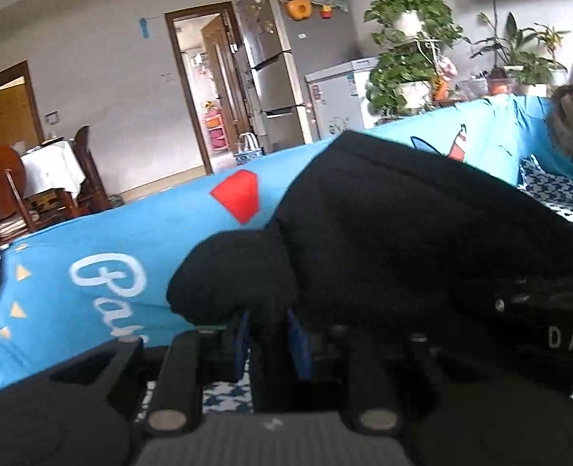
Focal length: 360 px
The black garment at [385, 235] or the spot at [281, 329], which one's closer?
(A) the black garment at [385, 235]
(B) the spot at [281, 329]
B
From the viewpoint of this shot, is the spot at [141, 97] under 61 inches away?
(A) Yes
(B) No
B
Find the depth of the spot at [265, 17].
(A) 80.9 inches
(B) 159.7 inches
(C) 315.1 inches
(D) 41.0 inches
A
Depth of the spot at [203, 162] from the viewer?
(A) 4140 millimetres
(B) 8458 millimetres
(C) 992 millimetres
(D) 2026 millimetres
A
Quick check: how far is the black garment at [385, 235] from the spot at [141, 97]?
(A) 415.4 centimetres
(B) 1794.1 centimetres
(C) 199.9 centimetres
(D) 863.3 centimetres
A
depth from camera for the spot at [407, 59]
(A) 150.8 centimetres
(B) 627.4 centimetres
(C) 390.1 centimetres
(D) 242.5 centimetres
A
